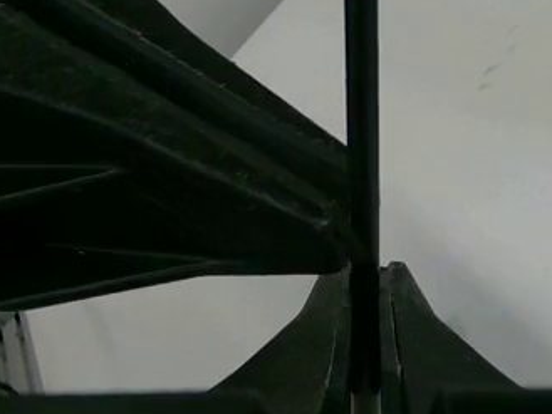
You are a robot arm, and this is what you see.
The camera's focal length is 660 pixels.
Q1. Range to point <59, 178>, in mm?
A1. 120

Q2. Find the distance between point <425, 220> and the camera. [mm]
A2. 464

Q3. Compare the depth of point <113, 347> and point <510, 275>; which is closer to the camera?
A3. point <510, 275>

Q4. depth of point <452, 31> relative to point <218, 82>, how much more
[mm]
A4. 439

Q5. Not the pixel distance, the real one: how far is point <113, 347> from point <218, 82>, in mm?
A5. 564

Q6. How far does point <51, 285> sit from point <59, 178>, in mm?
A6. 25

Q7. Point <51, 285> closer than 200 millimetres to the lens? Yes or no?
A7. yes

